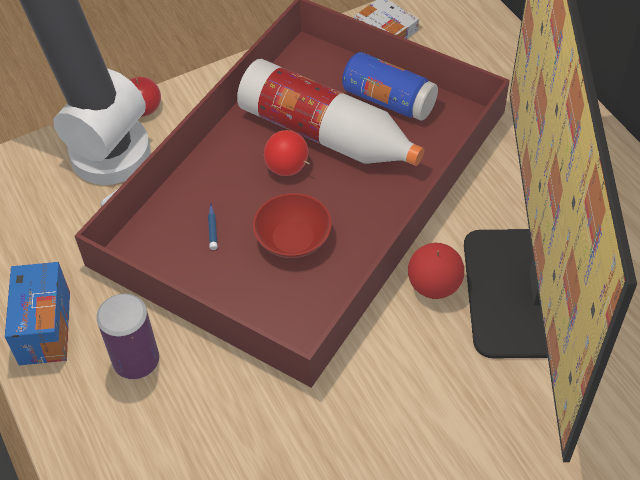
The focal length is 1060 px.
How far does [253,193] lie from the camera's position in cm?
166.1

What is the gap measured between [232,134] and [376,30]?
298 millimetres

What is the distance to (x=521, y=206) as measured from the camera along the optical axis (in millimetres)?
1636

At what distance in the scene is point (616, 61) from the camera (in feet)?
5.50

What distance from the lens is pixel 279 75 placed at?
1.69m

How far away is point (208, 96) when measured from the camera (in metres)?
1.69

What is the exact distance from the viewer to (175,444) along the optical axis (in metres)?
1.41

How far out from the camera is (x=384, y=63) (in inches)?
68.22

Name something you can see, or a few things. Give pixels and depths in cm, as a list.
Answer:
- bowl [292, 225]: 161.6 cm
- monitor [560, 224]: 127.6 cm

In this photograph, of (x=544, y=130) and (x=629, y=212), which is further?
(x=629, y=212)

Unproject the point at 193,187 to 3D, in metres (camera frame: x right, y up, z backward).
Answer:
(-0.199, 0.083, -1.671)

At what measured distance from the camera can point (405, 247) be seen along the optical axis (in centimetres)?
157.3

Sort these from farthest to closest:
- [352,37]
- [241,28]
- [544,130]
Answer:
[241,28] → [352,37] → [544,130]

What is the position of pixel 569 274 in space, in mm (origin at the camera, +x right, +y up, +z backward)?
(289, -40, -1229)

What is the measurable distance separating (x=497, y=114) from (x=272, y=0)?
1.56 metres

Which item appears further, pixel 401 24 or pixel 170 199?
pixel 401 24

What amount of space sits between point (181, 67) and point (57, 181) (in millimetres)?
1342

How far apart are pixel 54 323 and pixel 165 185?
1.086 feet
